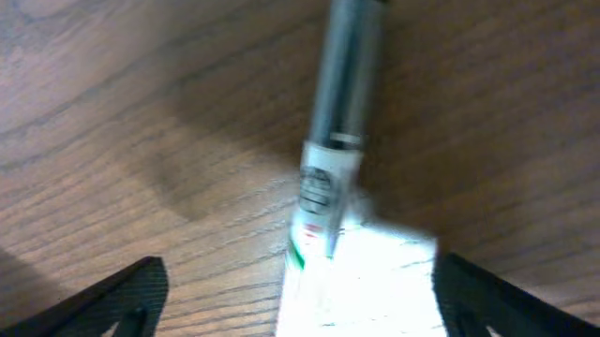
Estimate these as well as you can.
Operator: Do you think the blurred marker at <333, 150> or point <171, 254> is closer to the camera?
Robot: the blurred marker at <333, 150>
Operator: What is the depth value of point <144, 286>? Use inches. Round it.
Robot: ~3 inches
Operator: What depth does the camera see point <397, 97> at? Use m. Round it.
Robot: ~0.09 metres
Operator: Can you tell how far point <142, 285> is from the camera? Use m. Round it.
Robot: ~0.08 metres
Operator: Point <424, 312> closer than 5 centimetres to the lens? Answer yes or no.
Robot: no
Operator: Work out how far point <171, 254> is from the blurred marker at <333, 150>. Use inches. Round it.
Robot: ~3 inches
